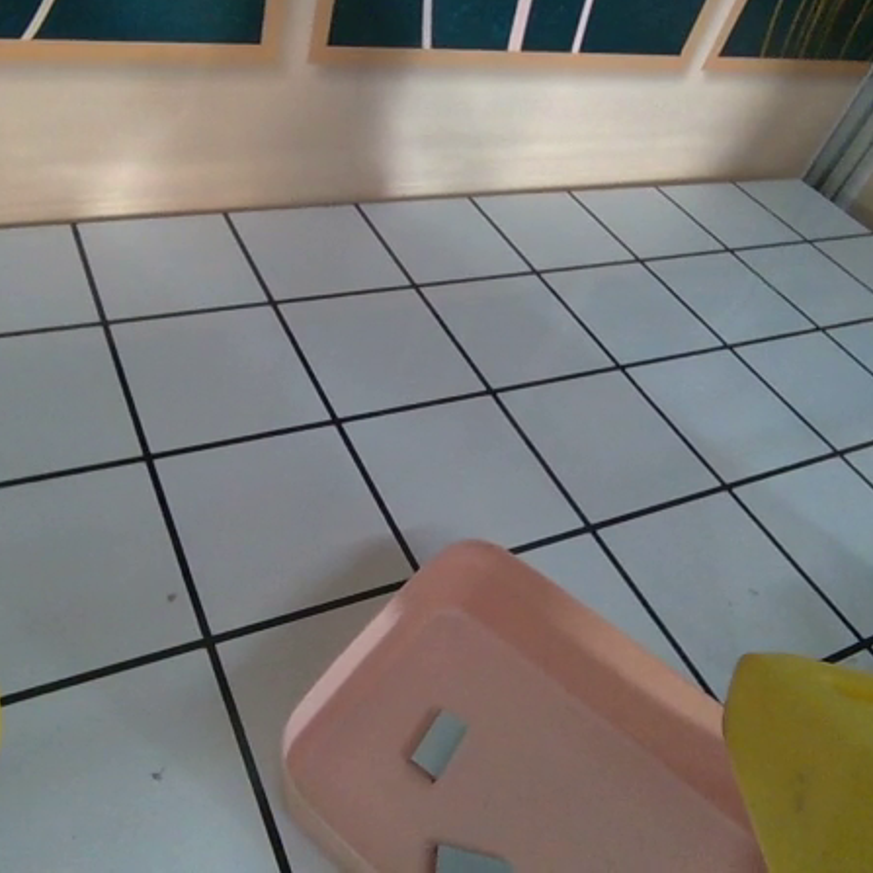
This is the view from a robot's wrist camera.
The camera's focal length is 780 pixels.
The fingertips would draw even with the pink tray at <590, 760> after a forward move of 14.3 cm.
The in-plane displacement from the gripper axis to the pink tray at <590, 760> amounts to 9.4 cm to the right and 18.9 cm down.
